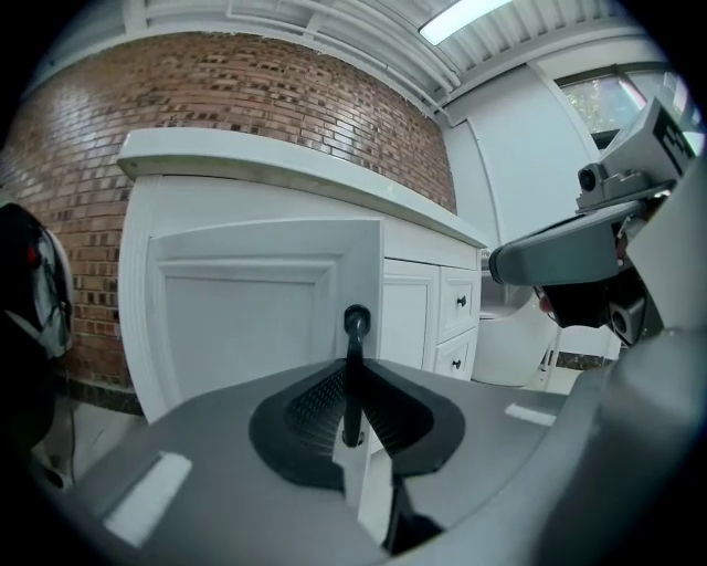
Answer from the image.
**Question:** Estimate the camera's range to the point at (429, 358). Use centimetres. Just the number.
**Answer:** 40.7

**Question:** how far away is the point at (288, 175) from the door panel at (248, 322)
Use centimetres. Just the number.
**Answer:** 19.6

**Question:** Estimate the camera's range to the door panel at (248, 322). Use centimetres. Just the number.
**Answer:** 13.7

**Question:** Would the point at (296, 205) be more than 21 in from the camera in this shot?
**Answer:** No

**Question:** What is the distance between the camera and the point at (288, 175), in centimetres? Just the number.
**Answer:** 20.0

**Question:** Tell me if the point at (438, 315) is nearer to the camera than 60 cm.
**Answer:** Yes

